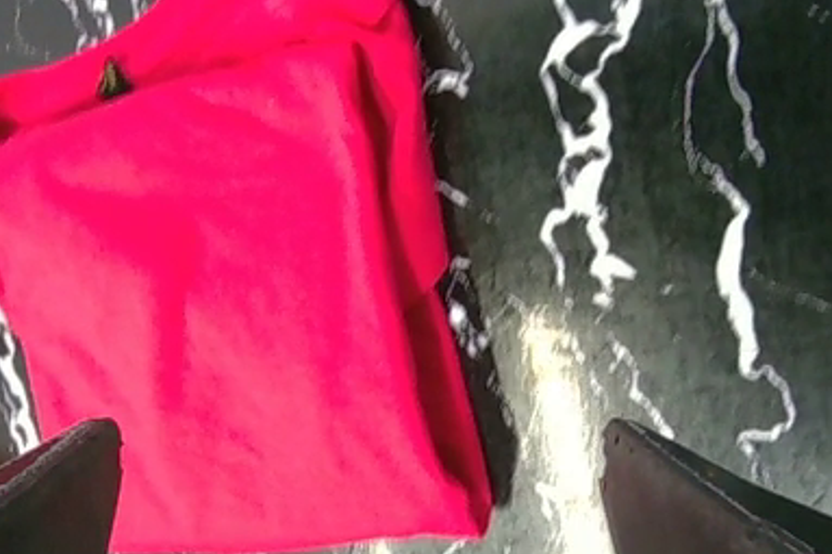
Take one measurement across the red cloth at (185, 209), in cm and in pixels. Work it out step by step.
Actual size ≈ 22.1 cm
Edges: (153, 7), (241, 552)
Apparent size = √((241 - 153)² + (552 - 7)²) = 552 px
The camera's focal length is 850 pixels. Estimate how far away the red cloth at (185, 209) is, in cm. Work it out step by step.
Depth = focal length · actual size / apparent size = 850 · 22.1 / 552 = 34.0 cm
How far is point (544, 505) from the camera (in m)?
0.302
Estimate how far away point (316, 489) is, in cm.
31.1
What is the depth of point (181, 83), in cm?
30.9
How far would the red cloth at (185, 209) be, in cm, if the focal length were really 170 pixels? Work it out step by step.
Depth = focal length · actual size / apparent size = 170 · 22.1 / 552 = 6.8 cm
